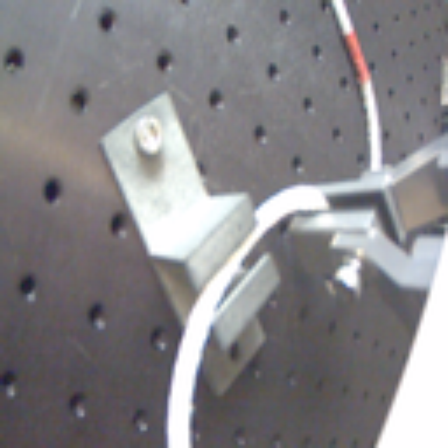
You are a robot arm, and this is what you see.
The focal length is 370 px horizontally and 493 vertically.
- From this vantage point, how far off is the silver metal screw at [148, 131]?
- It's 12.3 cm away.
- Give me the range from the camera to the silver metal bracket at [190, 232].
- 12.0 cm.
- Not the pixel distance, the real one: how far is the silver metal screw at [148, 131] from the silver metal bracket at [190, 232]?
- 3.0 cm
